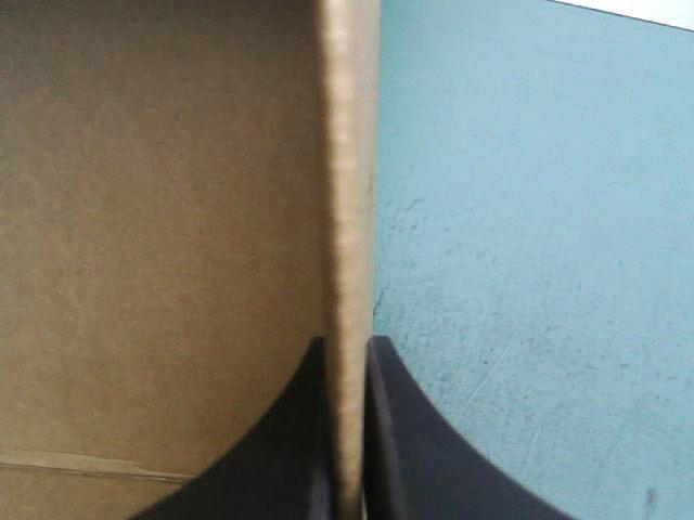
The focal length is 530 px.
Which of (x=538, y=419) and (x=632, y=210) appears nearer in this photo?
(x=538, y=419)

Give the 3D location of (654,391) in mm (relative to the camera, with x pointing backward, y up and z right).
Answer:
(-339, -99, 194)

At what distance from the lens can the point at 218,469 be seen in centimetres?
6.9

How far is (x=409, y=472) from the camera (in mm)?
70

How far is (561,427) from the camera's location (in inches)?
13.15

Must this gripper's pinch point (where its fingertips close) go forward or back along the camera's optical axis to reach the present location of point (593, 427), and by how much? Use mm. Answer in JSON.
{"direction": "forward", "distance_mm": 211}

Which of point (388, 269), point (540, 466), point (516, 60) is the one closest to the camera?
point (540, 466)

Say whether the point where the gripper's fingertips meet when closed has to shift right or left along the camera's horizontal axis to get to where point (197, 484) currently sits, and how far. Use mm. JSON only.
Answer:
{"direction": "left", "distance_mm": 19}

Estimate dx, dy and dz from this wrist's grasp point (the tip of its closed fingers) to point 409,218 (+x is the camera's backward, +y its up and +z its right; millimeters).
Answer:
(-267, 44, 45)

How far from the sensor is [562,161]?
0.40 metres

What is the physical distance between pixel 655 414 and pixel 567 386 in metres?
0.05

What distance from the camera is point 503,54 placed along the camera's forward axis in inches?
17.14

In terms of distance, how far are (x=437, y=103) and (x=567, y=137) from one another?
0.10 metres

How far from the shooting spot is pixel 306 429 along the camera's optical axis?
0.08 metres

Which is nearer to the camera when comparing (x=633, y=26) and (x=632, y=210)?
(x=632, y=210)

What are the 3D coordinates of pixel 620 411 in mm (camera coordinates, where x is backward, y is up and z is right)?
(-336, -110, 171)

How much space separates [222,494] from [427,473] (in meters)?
0.03

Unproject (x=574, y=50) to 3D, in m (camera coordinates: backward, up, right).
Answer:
(-0.433, 0.148, 0.183)

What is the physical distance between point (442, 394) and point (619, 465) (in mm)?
110

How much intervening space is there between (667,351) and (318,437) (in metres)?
0.34

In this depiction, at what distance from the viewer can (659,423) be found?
1.091ft

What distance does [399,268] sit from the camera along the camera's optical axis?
376 mm

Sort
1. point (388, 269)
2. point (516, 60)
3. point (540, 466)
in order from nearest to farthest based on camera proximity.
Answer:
point (540, 466) → point (388, 269) → point (516, 60)

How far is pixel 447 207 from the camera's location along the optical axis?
1.283ft

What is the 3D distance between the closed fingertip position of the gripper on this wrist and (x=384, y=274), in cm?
25.4

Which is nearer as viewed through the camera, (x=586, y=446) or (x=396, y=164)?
(x=586, y=446)

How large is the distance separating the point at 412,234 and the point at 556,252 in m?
0.10
